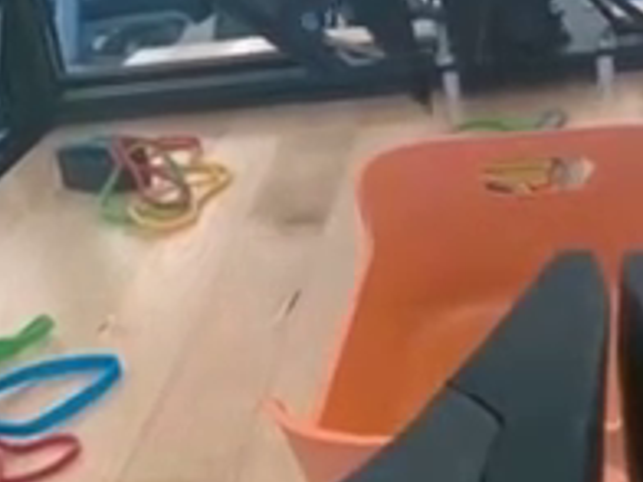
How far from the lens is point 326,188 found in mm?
626

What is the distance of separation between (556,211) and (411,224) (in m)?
0.06

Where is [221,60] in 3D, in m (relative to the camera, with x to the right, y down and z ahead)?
(-0.072, -0.137, 0.823)

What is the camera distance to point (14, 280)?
1.921 ft

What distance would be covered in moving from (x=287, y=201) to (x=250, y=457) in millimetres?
235

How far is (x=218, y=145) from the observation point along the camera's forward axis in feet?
2.36

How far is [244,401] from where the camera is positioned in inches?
17.43

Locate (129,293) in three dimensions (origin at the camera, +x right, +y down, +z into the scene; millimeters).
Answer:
(-90, 24, 546)

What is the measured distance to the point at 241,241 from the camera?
579mm

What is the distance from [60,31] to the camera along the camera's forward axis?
2.670 ft

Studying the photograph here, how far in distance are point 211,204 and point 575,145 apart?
26.2 centimetres

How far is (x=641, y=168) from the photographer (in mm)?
423

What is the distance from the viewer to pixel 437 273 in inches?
17.87

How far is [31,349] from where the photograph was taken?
514 mm

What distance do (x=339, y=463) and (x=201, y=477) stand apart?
0.14 m

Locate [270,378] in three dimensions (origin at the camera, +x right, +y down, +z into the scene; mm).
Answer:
(-18, 55, 454)
